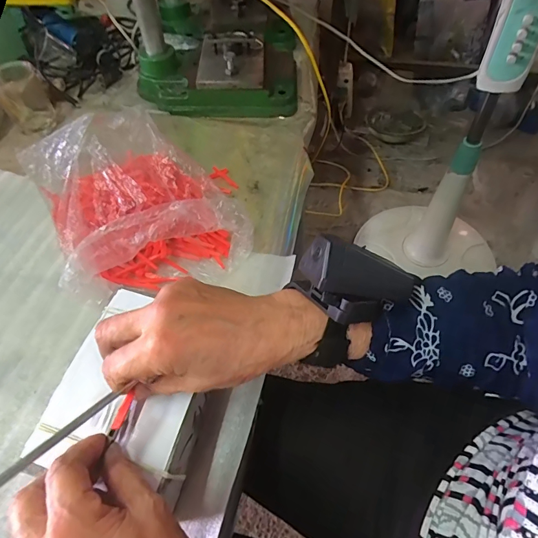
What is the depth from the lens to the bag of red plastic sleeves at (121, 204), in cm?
40.5
